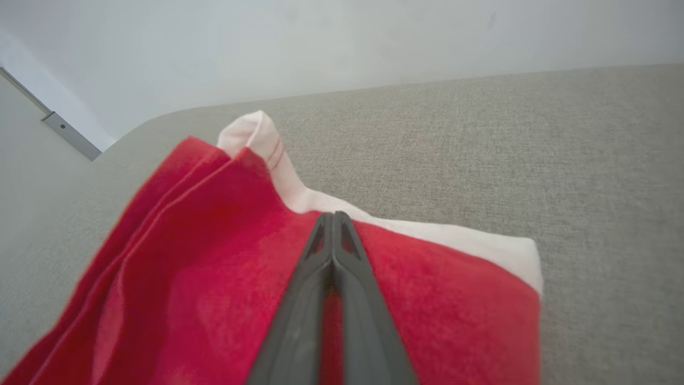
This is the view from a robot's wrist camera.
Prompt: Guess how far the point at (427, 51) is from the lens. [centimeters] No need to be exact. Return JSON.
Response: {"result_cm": 36}

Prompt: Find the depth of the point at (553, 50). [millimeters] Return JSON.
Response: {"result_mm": 312}

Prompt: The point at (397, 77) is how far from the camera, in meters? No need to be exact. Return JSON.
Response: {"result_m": 0.41}

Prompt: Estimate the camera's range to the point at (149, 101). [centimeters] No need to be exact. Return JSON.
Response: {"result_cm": 64}

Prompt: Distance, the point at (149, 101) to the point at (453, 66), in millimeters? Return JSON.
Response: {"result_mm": 693}

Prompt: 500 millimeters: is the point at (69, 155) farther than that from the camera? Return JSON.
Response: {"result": true}

